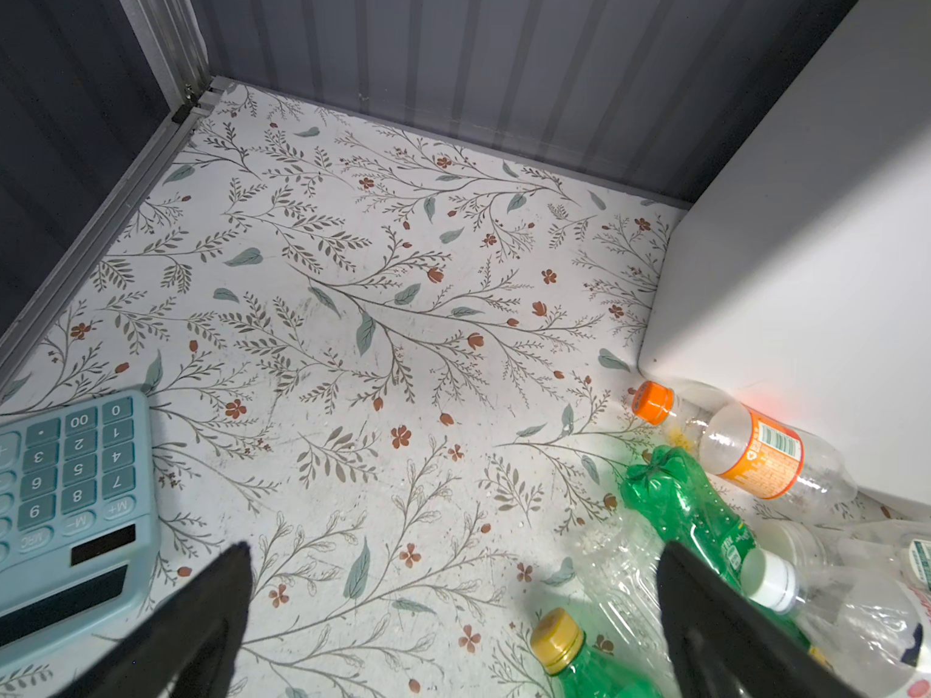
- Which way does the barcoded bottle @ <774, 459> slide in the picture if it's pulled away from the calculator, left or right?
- right
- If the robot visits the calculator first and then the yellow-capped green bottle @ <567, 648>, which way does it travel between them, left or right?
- right
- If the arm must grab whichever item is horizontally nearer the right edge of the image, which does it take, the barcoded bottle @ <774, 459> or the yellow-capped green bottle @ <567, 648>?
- the barcoded bottle
